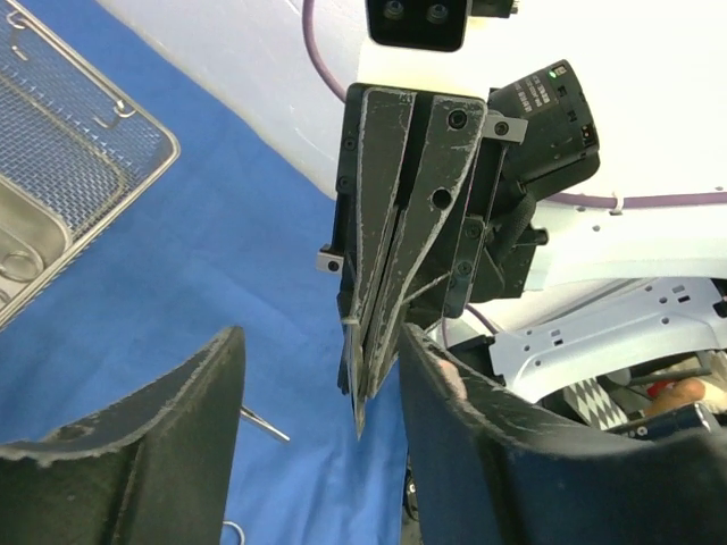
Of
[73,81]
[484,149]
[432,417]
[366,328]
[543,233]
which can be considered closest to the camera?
[432,417]

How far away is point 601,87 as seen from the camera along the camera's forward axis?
0.60m

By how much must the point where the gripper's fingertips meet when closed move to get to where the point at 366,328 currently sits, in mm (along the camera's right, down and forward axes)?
(14, 1, 31)

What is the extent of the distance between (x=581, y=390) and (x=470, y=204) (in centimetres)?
71.8

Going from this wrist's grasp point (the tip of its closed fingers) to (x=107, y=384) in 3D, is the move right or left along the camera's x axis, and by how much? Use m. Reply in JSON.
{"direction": "left", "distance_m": 0.186}

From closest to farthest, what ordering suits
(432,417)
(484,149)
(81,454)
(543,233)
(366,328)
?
1. (81,454)
2. (432,417)
3. (366,328)
4. (484,149)
5. (543,233)

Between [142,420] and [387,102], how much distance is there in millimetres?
164

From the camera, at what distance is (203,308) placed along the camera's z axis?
467 mm

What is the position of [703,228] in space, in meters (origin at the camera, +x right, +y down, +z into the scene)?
(0.225, -0.029, 0.342)

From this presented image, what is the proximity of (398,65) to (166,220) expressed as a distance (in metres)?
0.35

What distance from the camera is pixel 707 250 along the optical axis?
1.151ft

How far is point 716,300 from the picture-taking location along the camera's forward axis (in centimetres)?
40.8

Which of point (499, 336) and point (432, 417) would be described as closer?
point (432, 417)

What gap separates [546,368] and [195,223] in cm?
38.2

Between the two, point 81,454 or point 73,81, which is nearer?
point 81,454

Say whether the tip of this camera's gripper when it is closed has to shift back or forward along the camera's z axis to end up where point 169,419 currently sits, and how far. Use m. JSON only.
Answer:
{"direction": "back", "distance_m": 0.072}

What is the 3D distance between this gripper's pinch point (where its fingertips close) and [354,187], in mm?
99

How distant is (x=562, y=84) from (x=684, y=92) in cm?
42.4

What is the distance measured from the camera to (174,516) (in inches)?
2.94

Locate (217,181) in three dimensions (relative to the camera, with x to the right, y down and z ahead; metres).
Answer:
(-0.175, -0.109, 0.576)

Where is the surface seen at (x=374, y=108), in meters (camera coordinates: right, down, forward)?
(0.004, -0.068, 0.204)

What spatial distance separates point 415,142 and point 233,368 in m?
0.13

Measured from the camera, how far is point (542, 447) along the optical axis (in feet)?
0.20

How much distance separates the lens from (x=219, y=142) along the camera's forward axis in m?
0.62

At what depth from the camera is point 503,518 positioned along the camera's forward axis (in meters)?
0.06

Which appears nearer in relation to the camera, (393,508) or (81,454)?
(81,454)

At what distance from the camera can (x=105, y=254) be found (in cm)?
41.9
